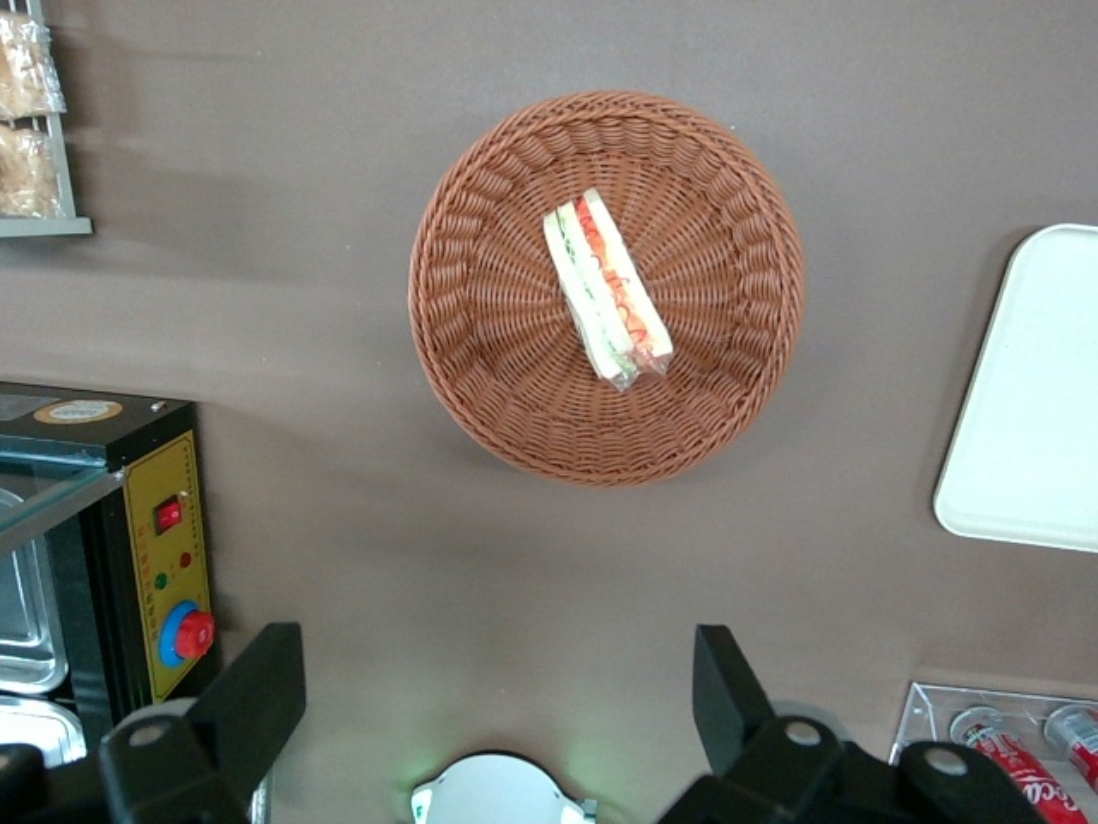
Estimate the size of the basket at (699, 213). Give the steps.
Actual size: about 28.9 cm
Opposite edges: (606, 91), (606, 484)
Size in the image = 484 - 91 = 393 px
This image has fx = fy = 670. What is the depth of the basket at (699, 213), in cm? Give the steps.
Depth = focal length * actual size / size in the image = 670 * 28.9 / 393 = 49.3 cm
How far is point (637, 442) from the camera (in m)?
0.55
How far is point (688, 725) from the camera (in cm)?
67.5
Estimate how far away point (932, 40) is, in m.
0.47
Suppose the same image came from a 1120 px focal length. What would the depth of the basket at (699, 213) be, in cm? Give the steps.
Depth = focal length * actual size / size in the image = 1120 * 28.9 / 393 = 82.4 cm
